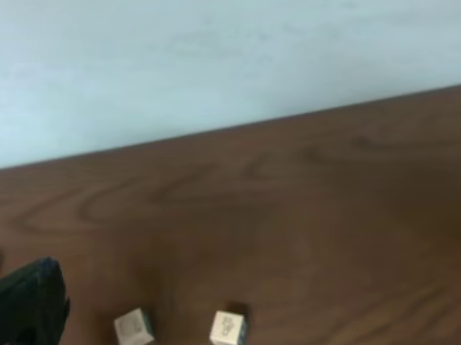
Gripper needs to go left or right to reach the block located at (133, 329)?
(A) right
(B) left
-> (B) left
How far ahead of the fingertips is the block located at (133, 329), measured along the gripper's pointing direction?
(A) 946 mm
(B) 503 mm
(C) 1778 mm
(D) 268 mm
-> (D) 268 mm
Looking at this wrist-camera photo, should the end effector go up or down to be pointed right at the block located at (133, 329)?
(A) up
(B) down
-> (B) down
